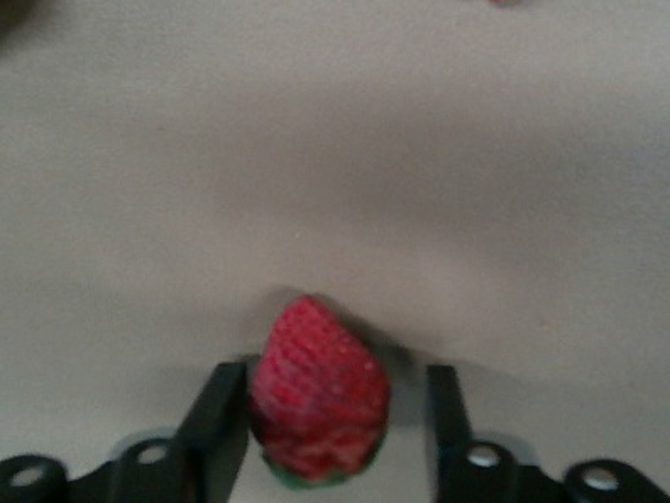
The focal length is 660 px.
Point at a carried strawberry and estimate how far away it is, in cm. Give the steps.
Pixel: (320, 388)
Opposite edges: (262, 352), (369, 459)
Span in pixels = √((369 − 262)² + (459 − 352)²) = 151 px
Physical span ≈ 3.2 cm
Distance = focal length × physical span / span in pixels = 660 × 3.2 / 151 = 14.0 cm
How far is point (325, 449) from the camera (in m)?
0.134
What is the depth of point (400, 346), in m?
0.155
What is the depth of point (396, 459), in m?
0.163
